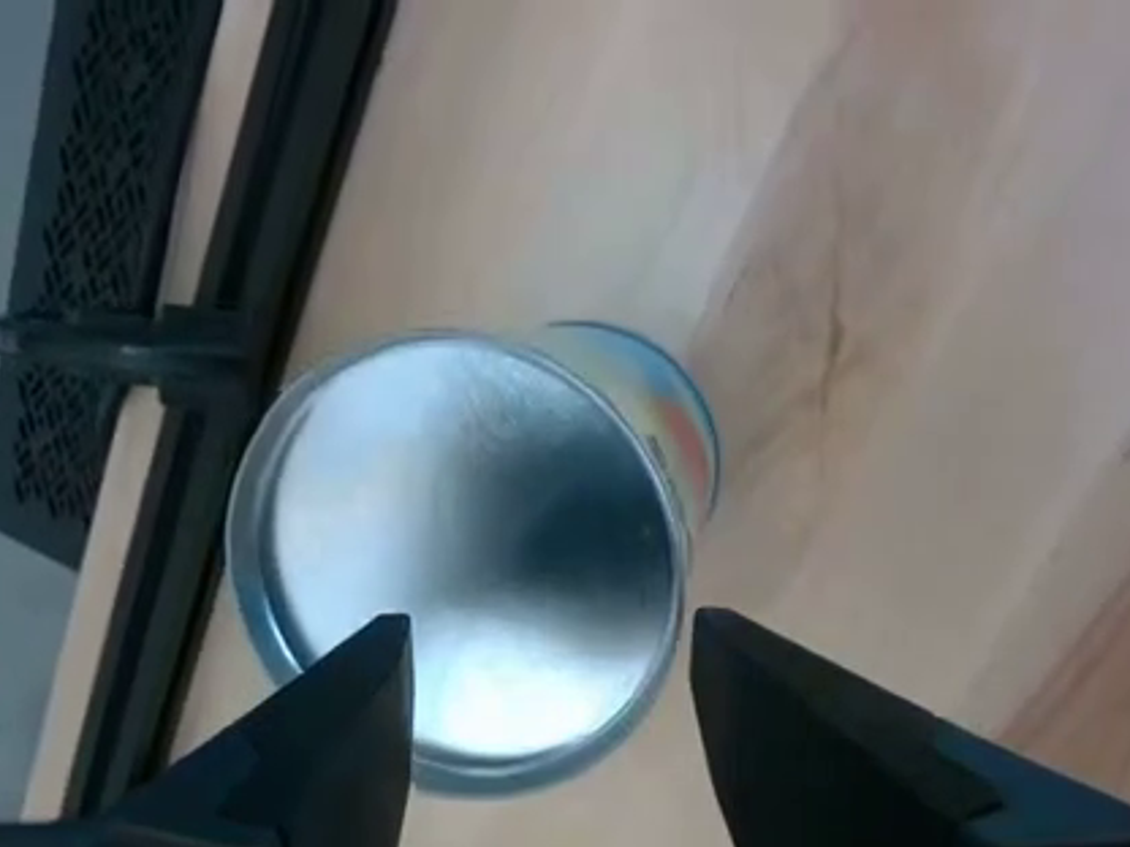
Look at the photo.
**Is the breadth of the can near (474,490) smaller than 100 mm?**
yes

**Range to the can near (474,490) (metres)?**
Estimated at 0.125 m.

